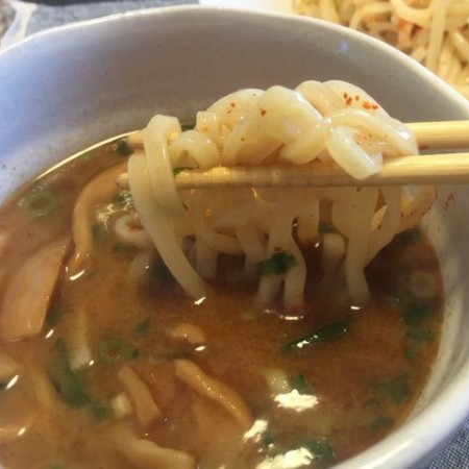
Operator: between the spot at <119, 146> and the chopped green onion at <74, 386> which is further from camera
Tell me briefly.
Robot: Looks like the spot at <119, 146>.
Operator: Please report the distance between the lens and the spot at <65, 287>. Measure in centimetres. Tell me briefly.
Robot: Depth: 26.6 cm.
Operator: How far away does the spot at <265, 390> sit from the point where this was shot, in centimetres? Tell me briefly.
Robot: Around 24.3 cm.
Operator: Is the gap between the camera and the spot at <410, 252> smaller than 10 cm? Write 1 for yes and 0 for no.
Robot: 0
